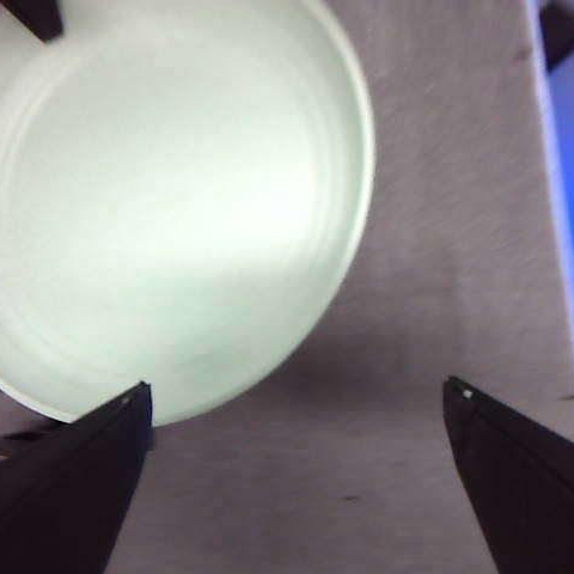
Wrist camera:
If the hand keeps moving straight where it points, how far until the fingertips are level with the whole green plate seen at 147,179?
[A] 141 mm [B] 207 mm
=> [A]
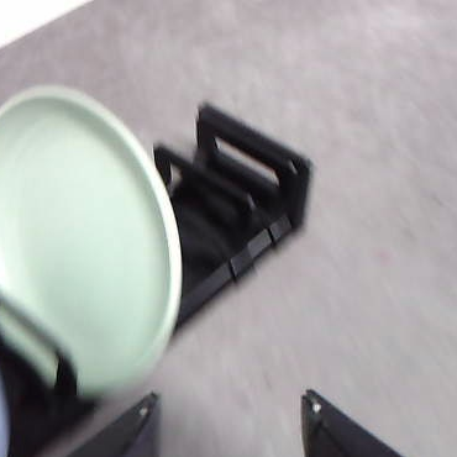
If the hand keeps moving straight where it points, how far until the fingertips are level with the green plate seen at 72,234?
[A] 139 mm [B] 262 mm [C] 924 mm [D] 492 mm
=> [B]
